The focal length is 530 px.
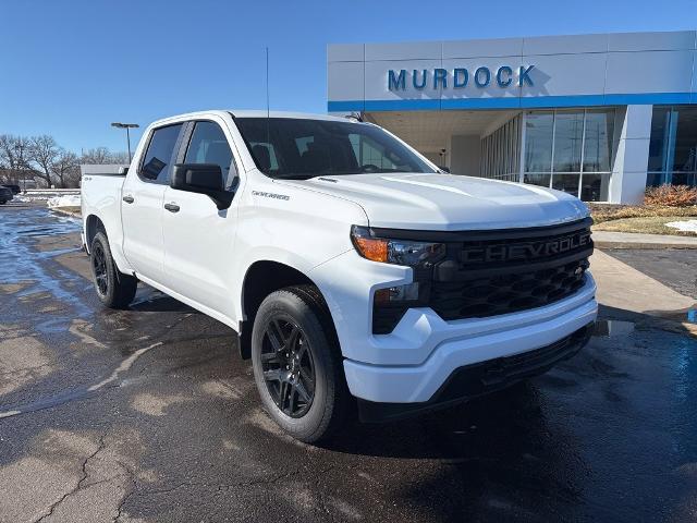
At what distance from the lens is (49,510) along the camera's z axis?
250 centimetres

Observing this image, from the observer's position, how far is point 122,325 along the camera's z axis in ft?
18.1

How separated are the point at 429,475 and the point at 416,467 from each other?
3.9 inches

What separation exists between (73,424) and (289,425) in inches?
56.0

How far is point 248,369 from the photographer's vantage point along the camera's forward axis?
14.1 ft

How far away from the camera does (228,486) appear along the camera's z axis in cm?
269

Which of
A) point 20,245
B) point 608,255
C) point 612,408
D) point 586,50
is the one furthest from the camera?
point 586,50

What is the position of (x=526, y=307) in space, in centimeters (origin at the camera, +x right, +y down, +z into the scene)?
(96, 25, 287)

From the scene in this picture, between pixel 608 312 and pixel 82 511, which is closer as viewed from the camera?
pixel 82 511

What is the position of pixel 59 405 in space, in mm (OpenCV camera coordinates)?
(-1968, 982, 3625)

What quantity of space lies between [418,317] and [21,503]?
209 cm

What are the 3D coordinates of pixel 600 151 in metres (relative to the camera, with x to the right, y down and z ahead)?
(10.08, -4.38, 21.30)

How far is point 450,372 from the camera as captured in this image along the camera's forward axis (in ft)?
8.17

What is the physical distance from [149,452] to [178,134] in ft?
8.95

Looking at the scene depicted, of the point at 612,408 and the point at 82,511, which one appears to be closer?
the point at 82,511

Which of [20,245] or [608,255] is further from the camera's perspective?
[20,245]

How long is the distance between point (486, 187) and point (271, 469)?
2048mm

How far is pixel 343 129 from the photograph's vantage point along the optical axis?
4.49 metres

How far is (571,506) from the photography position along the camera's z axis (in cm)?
252

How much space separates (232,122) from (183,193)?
67 centimetres

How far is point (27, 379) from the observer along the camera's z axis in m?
4.08

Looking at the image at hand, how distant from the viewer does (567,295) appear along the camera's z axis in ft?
10.5

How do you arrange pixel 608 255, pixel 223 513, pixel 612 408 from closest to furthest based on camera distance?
1. pixel 223 513
2. pixel 612 408
3. pixel 608 255
